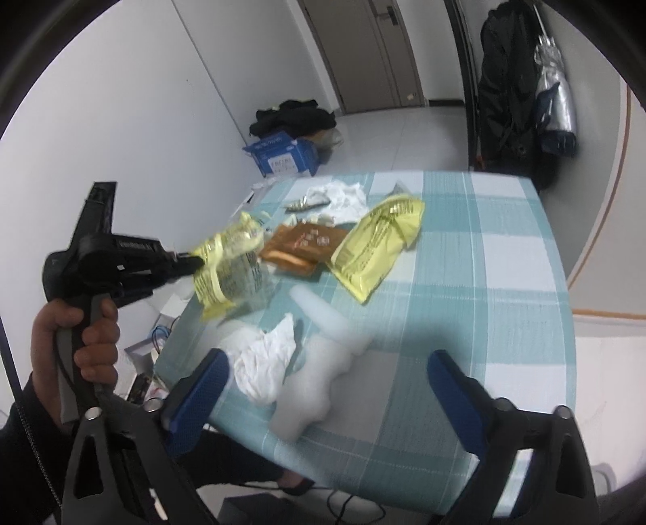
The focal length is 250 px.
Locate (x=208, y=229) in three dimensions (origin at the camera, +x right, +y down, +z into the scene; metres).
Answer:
(-0.561, -0.237, 1.043)

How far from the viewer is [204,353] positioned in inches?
9.56

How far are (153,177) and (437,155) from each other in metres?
1.353

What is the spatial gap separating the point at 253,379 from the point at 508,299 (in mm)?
221

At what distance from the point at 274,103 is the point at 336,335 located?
1700 mm

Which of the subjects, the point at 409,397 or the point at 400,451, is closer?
the point at 400,451

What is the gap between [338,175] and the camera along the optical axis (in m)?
0.377

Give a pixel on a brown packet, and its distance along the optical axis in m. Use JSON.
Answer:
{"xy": [303, 246], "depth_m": 0.233}

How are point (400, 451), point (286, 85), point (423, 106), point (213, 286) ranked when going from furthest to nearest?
1. point (423, 106)
2. point (286, 85)
3. point (213, 286)
4. point (400, 451)

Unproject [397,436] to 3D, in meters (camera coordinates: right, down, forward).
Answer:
(0.047, 0.108, 0.144)

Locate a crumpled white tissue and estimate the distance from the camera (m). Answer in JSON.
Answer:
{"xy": [339, 196], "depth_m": 0.302}

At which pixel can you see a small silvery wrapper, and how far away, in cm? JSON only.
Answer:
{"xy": [303, 204], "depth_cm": 33.5}

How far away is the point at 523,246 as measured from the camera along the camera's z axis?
0.639 ft

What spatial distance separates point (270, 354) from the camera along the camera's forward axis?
0.631 ft

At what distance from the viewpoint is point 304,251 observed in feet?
0.763

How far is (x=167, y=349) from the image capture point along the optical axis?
0.861 feet

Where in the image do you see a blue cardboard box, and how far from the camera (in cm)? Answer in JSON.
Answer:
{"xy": [283, 158], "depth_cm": 121.6}

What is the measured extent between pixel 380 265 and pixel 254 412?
17.1cm

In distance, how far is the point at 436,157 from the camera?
1106mm

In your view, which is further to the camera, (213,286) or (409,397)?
(213,286)

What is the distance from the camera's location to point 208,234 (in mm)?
1045
